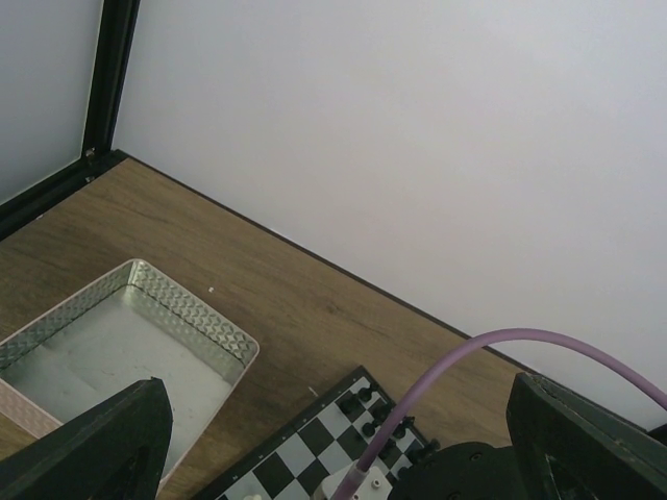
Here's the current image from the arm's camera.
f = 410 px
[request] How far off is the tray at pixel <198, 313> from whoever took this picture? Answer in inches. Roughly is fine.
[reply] 18
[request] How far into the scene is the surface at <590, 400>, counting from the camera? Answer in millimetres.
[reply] 824
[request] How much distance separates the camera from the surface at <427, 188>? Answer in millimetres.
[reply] 612
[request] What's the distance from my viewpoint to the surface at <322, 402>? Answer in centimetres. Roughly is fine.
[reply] 47
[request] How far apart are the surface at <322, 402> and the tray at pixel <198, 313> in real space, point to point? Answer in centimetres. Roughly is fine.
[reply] 17
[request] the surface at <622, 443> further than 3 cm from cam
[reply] yes
